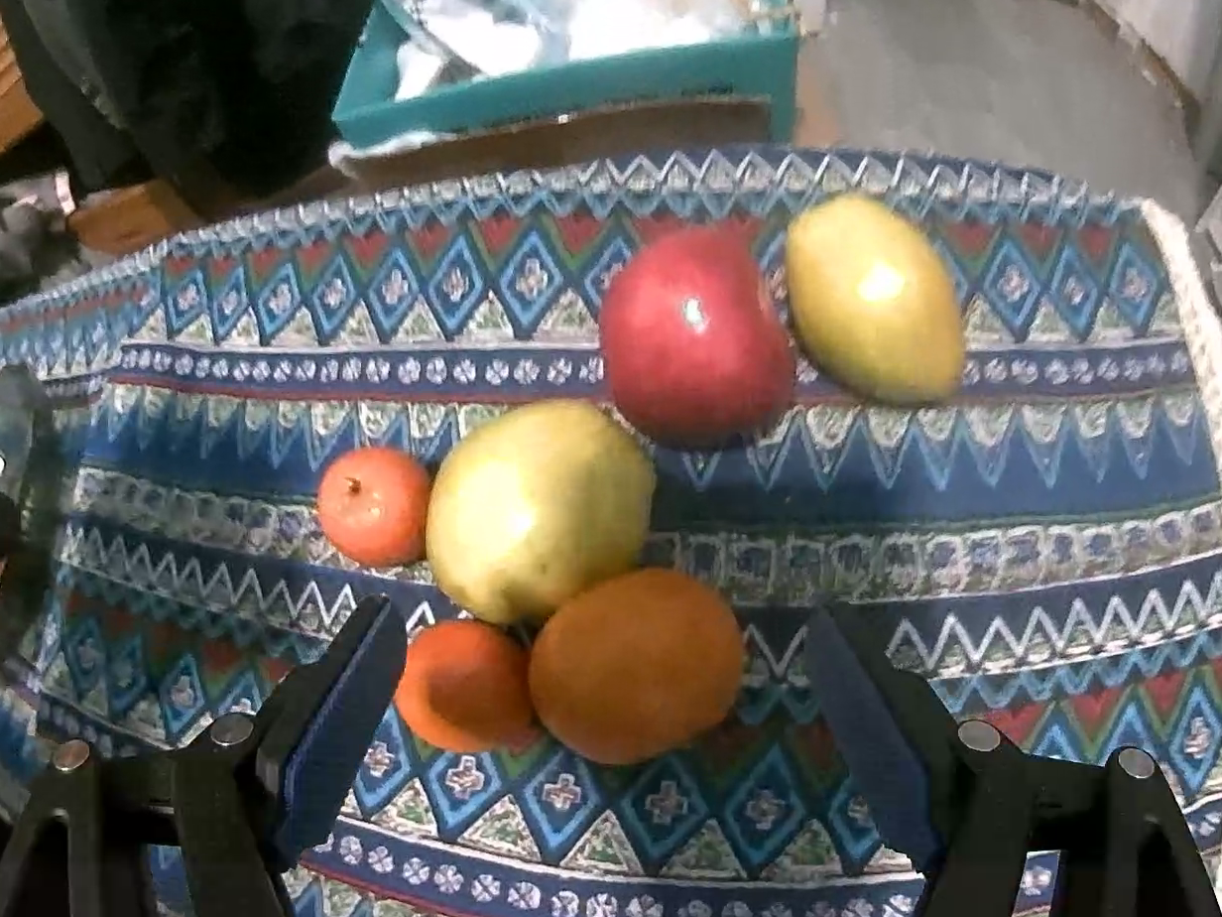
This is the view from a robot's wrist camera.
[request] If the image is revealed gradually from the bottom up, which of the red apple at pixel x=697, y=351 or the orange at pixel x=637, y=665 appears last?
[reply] the red apple
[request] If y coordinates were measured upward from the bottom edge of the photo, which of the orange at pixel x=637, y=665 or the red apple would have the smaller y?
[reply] the orange
